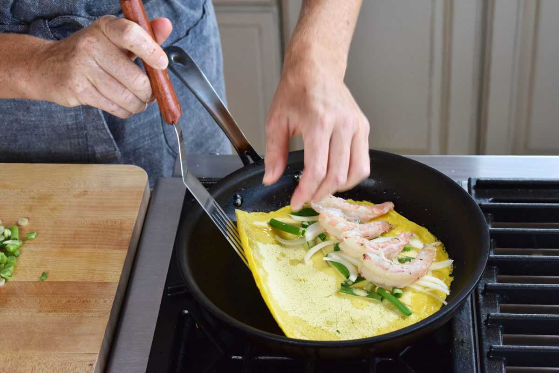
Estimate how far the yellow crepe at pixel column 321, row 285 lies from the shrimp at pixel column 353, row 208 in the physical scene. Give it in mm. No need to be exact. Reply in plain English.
That's roughly 96 millimeters.
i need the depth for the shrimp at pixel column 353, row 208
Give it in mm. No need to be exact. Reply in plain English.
918 millimeters.
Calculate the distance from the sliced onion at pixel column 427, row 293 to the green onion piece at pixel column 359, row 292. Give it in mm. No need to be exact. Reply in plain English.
Best guess: 61 millimeters.
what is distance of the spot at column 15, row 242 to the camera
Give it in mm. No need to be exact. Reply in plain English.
About 923 millimeters.
